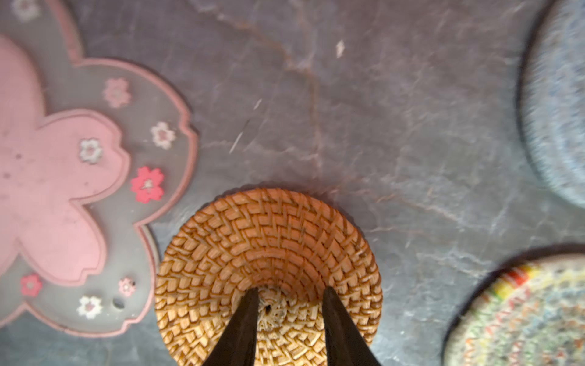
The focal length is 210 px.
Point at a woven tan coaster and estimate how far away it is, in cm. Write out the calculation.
Position in the image: (269, 234)
Opposite edges: (157, 276), (380, 276)
Apparent size = 380 − 157 = 223 px
Physical size ≈ 10.2 cm
Depth = focal length × physical size ÷ apparent size = 210 × 10.2 ÷ 223 = 9.6 cm
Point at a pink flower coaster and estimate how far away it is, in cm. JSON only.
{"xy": [57, 177], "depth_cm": 9.0}
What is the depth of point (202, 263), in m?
0.092
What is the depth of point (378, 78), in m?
0.089
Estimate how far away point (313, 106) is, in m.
0.090
